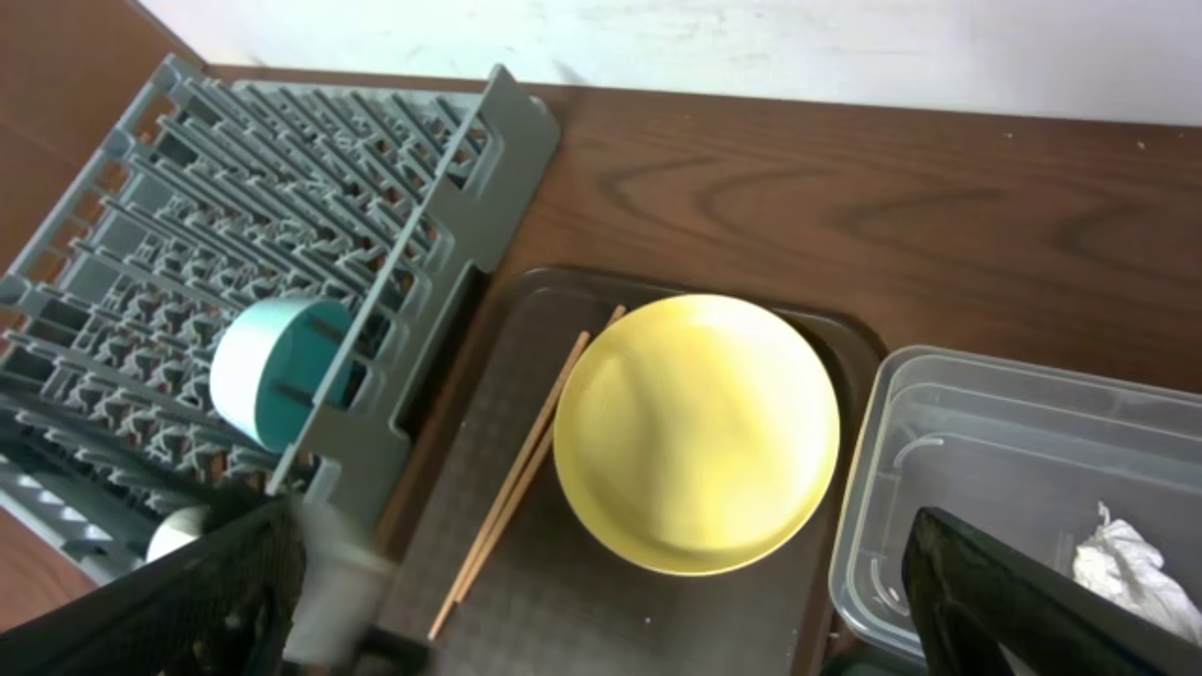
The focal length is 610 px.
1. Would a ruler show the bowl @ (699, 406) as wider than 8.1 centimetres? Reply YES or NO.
YES
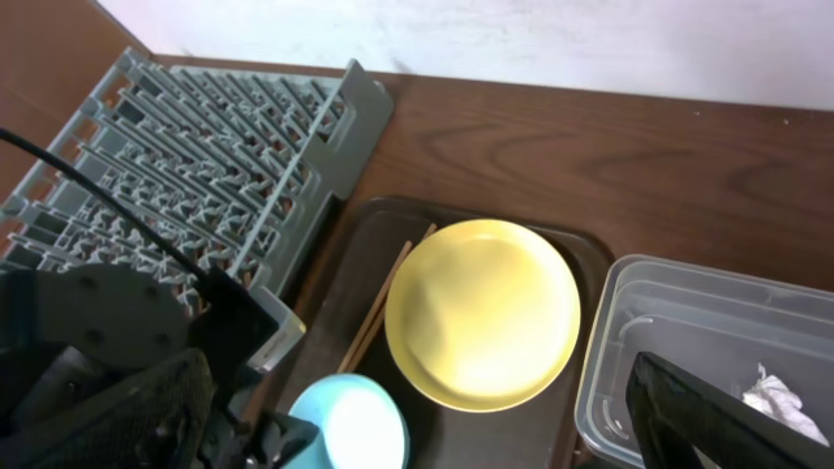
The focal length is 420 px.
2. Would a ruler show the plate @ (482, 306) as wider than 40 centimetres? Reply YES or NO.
NO
